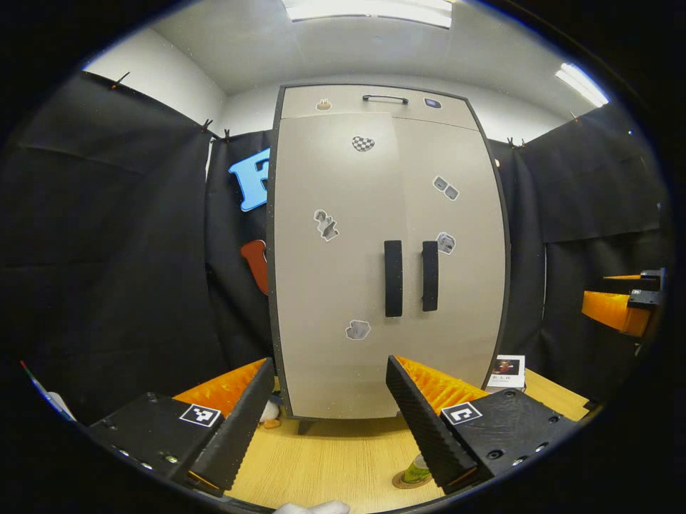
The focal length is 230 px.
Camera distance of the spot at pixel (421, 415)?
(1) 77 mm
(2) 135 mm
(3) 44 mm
1
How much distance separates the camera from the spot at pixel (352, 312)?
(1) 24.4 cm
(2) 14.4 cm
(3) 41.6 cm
3
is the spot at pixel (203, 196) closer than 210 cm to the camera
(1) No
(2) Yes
2
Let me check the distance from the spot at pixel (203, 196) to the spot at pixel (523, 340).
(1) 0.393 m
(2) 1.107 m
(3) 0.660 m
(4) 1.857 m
4
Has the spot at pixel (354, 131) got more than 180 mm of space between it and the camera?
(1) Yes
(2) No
1
